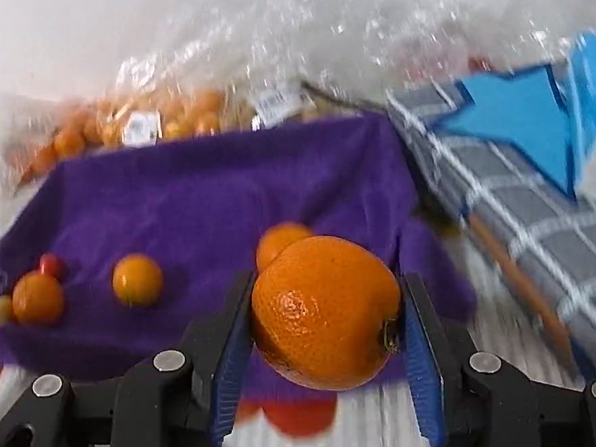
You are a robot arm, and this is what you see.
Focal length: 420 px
**Test: the large orange at x=324, y=301 width greater than 5.7cm? (Y/N)**
N

**What's the z-distance of the large orange at x=324, y=301 from the camera? In cm, please.**
9.8cm

**Distance between the purple towel at x=197, y=203 and the large orange at x=324, y=301 please
In cm, please.**
25.3cm

